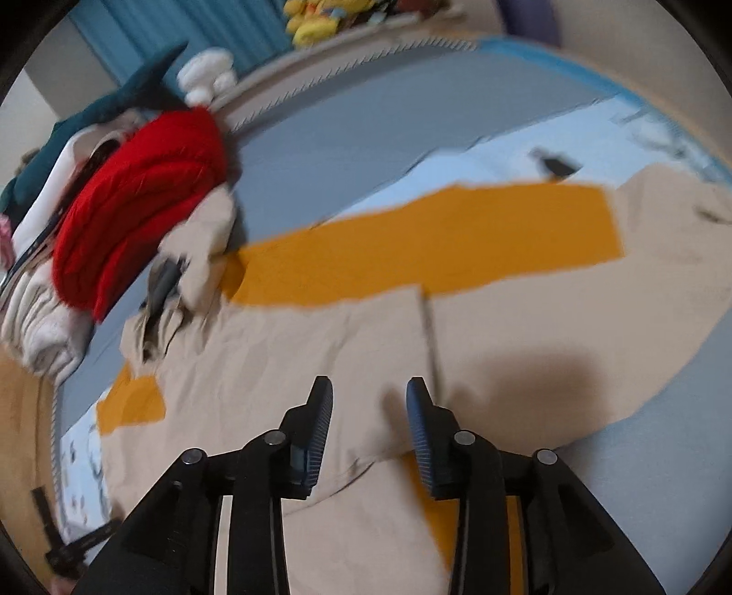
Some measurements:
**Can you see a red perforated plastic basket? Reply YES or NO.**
NO

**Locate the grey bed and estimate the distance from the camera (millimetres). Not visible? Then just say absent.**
[366, 109], 460 millimeters

